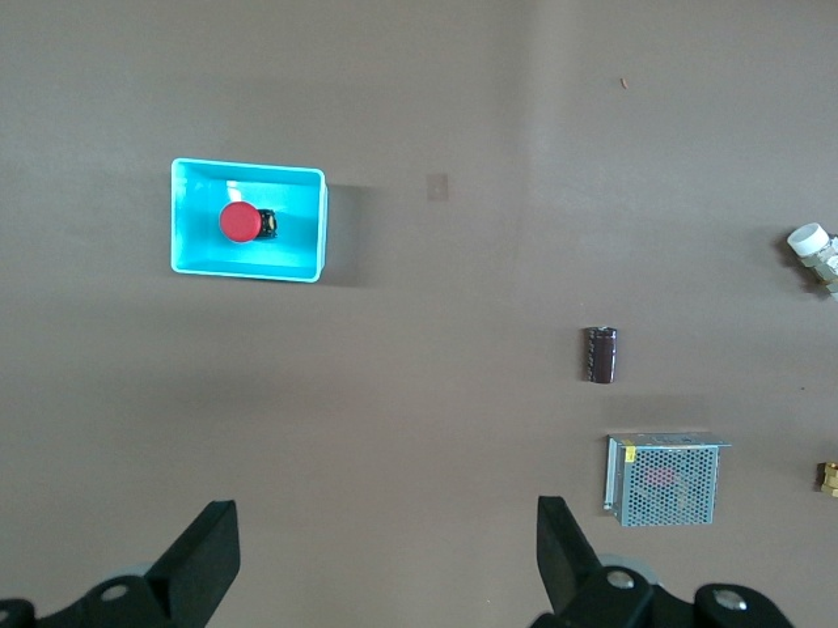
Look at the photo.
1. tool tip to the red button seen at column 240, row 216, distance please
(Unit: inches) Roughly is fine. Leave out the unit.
15
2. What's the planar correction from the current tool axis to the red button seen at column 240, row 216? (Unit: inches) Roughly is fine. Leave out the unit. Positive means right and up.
[-6, 5]
